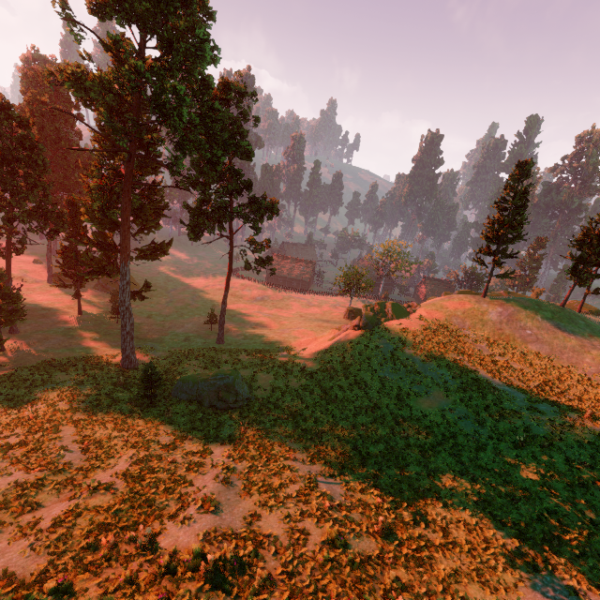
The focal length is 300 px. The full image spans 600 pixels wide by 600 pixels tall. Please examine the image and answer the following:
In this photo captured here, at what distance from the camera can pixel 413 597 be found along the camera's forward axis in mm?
9688

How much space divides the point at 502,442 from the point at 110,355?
3651 cm

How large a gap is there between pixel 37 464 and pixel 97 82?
2723 cm

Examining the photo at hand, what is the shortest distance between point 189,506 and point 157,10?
94.9 feet

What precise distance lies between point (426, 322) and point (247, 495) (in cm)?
2755

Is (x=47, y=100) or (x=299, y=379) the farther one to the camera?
(x=47, y=100)

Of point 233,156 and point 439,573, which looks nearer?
point 439,573

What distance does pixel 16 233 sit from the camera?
32.8 meters

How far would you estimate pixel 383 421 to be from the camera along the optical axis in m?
22.1

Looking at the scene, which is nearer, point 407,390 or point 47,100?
point 407,390

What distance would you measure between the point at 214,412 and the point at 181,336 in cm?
2138

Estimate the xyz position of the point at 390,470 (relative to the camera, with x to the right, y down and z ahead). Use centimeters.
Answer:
(524, 986, 1739)

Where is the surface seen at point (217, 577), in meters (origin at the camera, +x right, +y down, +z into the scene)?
(-2.47, 8.34, 9.03)

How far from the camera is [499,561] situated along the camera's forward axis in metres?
11.8

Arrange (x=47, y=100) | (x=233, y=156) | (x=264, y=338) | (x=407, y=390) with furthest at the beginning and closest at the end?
(x=47, y=100)
(x=264, y=338)
(x=233, y=156)
(x=407, y=390)

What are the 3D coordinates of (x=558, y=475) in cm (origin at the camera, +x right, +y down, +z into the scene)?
(1359, 925, 1579)

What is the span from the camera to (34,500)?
12.0 meters

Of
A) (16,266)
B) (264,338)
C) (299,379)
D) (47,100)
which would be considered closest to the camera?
(299,379)

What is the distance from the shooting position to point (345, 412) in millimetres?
23359

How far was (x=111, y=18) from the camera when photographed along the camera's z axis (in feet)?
69.0

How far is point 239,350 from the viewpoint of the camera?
37.8 metres

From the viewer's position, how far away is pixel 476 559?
11.9 m

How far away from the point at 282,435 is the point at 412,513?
9.14 m
